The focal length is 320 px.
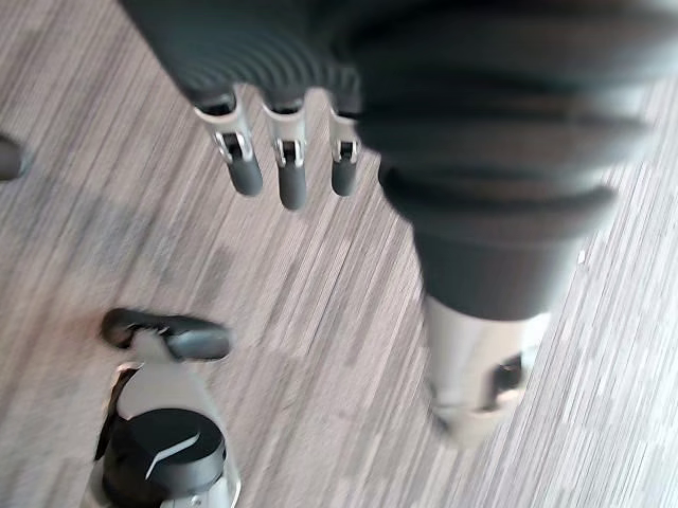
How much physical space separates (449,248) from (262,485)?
795mm

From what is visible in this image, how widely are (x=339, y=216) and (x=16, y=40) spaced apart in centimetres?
55.7

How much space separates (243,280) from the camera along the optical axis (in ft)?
2.022

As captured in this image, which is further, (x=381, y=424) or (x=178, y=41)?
(x=381, y=424)

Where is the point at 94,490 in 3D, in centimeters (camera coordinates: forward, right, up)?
(25.6, -20.1, -18.0)

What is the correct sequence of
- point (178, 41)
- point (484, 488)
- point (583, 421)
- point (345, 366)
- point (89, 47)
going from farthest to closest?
point (583, 421), point (484, 488), point (345, 366), point (89, 47), point (178, 41)

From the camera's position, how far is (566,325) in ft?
3.504

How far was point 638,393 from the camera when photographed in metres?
1.335

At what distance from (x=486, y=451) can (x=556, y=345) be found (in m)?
0.407

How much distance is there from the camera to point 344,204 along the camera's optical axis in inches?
27.39

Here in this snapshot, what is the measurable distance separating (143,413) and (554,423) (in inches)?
49.95

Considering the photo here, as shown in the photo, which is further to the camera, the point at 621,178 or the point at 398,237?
the point at 621,178

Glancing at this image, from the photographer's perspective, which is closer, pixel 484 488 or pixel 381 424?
pixel 381 424

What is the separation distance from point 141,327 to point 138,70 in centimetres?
40.5

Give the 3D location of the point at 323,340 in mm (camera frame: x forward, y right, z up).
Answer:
(706, -52, -167)

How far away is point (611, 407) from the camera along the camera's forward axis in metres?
1.252

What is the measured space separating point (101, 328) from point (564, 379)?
4.259 feet

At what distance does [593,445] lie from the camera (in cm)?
121.8

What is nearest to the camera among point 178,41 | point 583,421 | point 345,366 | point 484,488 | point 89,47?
point 178,41

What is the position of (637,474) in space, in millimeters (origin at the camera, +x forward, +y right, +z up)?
(1417, 1292, -936)

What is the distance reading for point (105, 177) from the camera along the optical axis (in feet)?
1.667

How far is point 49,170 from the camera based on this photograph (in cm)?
47.8

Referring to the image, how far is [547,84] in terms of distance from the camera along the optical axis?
4.7 cm
